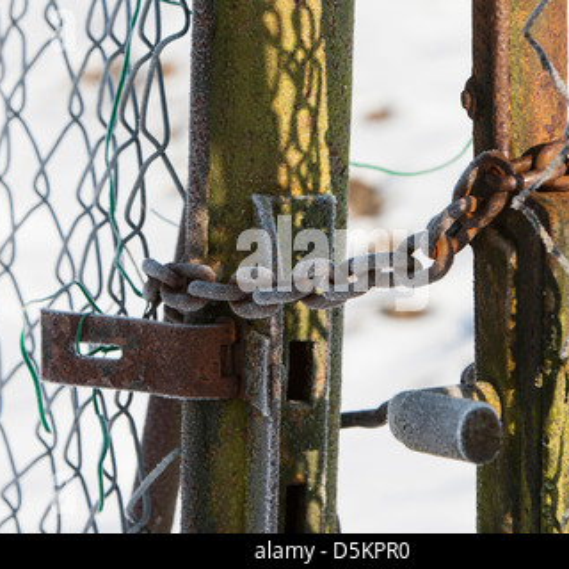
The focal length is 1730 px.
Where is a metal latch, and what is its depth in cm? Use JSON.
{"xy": [139, 356], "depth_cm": 100.2}
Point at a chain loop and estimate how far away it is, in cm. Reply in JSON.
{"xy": [399, 262], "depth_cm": 87.0}
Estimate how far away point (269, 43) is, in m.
0.981
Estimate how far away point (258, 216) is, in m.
0.986
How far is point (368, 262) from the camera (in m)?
0.878
